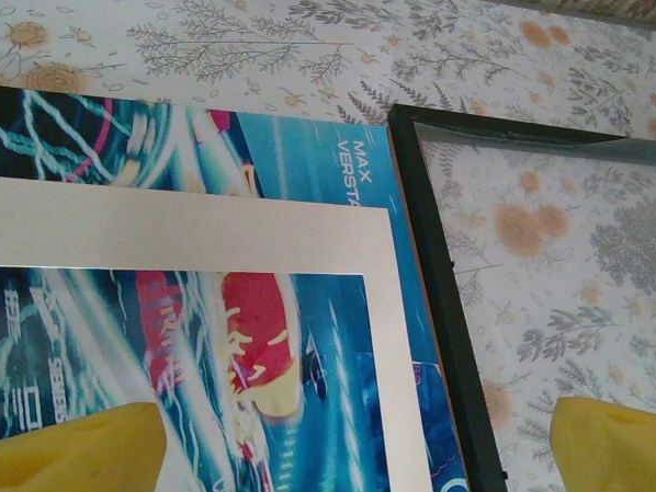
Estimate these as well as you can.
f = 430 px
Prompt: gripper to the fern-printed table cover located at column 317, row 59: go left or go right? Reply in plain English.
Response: For alignment with the fern-printed table cover located at column 317, row 59, the direction of travel is left.

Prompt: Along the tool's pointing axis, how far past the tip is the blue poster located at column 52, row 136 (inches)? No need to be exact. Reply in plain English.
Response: The forward offset of the blue poster located at column 52, row 136 from the gripper's fingertips along the gripper's pointing direction is 7 inches.

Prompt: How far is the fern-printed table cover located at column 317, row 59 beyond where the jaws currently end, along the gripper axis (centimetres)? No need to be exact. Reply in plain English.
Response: The approach depth from the fingertips to the fern-printed table cover located at column 317, row 59 is about 30 centimetres.

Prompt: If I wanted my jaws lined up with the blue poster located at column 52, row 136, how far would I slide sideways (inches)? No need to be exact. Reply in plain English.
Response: For the fingers to line up with the blue poster located at column 52, row 136, the hand should shift 7 inches left.

